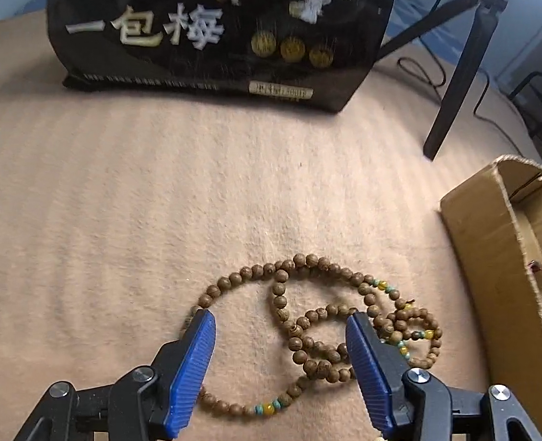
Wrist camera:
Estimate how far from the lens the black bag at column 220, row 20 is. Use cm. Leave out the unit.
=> 16.0
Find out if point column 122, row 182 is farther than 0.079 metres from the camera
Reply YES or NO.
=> YES
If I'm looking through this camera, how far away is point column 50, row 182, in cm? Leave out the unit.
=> 14.3
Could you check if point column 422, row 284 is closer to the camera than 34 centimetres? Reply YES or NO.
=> YES
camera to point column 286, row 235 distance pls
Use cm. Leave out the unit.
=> 16.5
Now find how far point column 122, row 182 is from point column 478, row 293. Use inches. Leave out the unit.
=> 9.6
